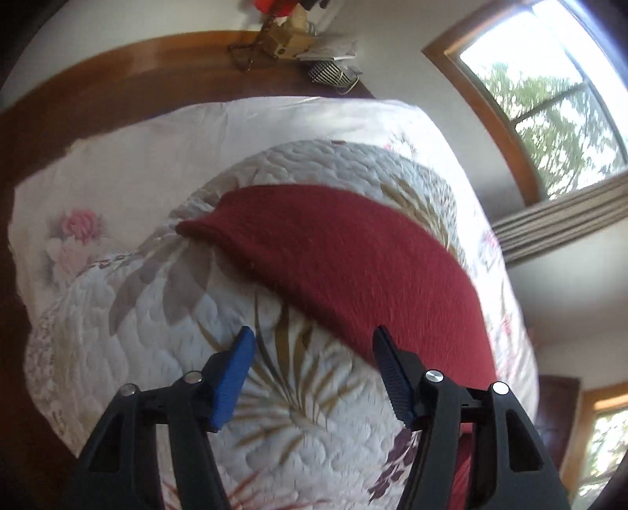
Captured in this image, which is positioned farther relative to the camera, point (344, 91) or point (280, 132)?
point (344, 91)

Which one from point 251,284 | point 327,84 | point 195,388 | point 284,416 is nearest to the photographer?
point 195,388

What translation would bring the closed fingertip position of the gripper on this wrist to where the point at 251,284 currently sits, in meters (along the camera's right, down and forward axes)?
(-0.034, -0.025, 0.000)

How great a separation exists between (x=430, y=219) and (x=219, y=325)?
22.2cm

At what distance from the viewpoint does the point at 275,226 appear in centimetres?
15.0

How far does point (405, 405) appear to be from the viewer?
0.069 metres

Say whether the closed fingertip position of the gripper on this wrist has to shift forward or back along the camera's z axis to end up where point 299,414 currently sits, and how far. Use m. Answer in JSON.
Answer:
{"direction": "back", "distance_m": 0.019}

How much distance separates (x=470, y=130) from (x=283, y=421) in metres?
1.929

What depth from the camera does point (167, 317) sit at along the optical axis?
4.45 inches

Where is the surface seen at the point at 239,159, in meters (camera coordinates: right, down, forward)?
(-0.152, -0.221, 0.440)

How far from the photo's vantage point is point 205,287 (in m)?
0.126

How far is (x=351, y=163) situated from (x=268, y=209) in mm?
126

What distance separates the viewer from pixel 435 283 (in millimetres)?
189

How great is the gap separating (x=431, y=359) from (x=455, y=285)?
3.11 inches

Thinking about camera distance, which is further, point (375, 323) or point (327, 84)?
point (327, 84)

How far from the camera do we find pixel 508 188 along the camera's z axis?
1.238m

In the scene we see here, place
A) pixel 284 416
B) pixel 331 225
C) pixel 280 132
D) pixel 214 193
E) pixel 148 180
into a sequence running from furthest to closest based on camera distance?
pixel 280 132
pixel 148 180
pixel 214 193
pixel 331 225
pixel 284 416

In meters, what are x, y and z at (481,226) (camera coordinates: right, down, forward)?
(0.774, -0.191, 0.907)

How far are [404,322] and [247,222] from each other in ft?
0.417

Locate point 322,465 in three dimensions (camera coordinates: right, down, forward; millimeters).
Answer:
(5, 122, 112)

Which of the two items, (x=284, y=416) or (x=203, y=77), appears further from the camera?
(x=203, y=77)

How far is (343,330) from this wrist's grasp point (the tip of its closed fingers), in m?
0.017

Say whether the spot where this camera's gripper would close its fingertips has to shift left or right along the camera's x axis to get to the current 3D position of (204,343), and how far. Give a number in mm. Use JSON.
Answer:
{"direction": "left", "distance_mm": 56}

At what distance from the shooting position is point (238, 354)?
0.301 ft

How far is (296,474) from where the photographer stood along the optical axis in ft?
0.337

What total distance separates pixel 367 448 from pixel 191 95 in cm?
173.2

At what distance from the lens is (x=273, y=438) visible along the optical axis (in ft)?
0.334
